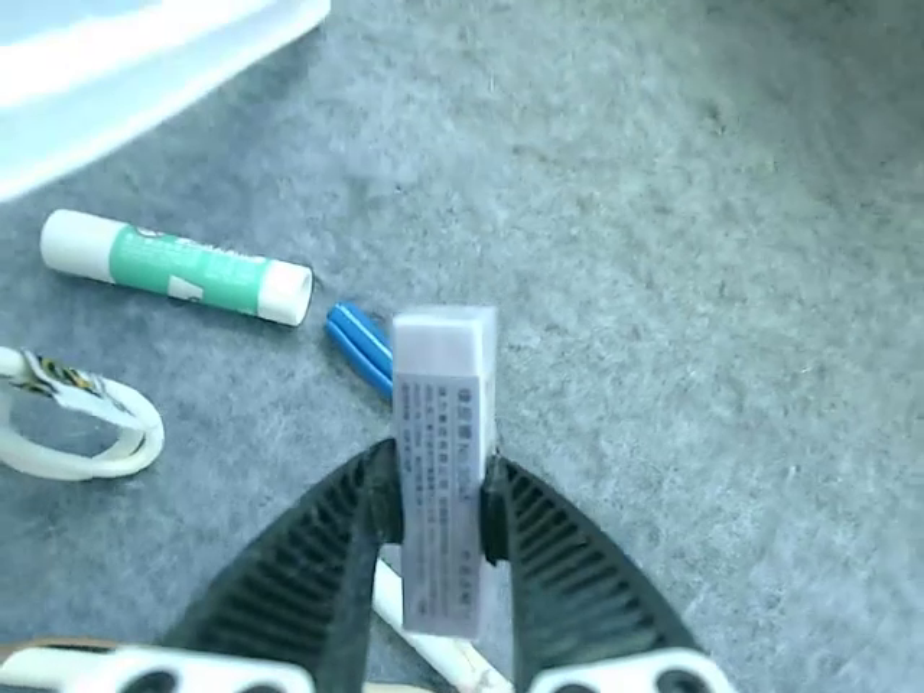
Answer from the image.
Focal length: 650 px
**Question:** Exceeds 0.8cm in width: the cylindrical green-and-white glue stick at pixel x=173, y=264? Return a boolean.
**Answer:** True

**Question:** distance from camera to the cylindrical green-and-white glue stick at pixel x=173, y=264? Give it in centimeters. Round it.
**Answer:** 20cm

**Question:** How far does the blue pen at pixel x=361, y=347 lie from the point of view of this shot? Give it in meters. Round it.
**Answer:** 0.21m

